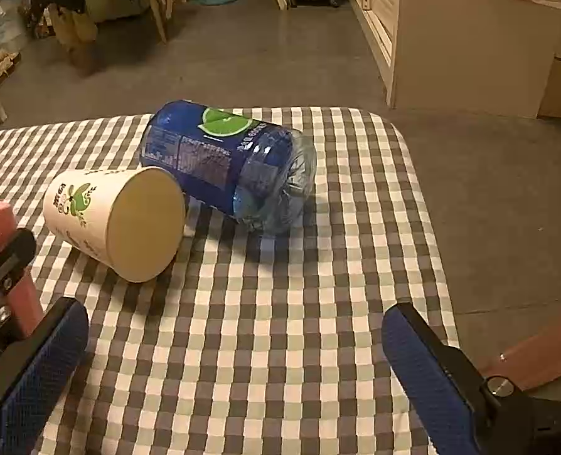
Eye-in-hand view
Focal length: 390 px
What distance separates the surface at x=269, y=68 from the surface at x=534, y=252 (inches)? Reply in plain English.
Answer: The distance is about 46.9 inches.
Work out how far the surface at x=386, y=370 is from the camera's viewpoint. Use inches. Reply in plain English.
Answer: It's roughly 7.8 inches from the lens.
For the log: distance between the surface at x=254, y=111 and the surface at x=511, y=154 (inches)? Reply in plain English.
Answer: Close to 42.2 inches.
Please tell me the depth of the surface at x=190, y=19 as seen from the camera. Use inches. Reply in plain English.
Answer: That's 77.6 inches.
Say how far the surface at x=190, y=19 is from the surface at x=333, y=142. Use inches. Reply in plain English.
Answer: Close to 81.6 inches.
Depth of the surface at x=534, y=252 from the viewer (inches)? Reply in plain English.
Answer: About 33.5 inches from the camera.
